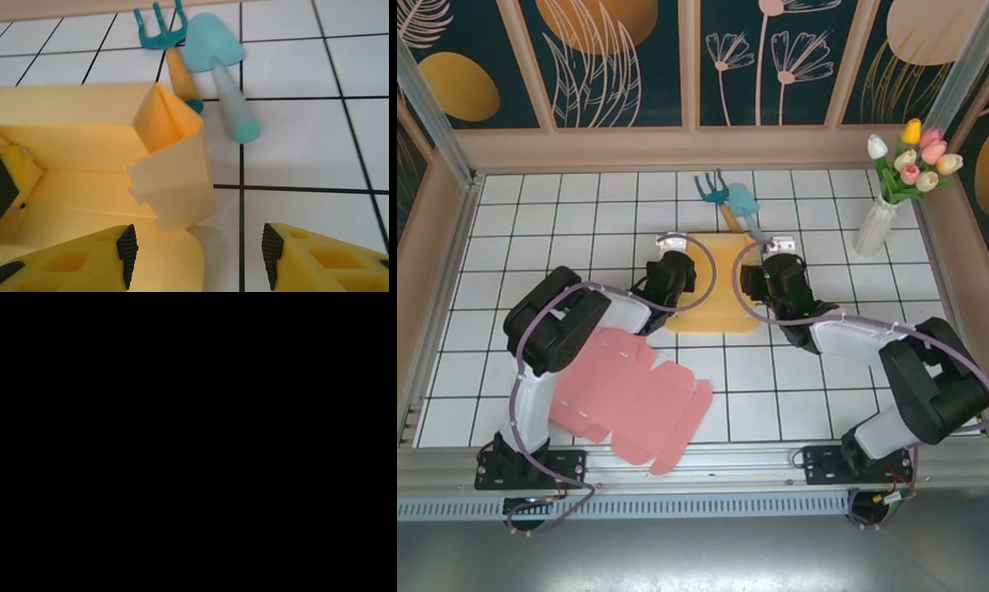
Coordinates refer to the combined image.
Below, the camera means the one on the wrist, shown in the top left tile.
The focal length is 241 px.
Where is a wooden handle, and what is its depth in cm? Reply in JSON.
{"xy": [173, 60], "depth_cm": 27.5}
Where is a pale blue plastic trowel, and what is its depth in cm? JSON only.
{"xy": [222, 80], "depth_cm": 24.3}
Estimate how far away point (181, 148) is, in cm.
12.0
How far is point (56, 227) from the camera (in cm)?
20.6
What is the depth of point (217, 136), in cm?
23.3
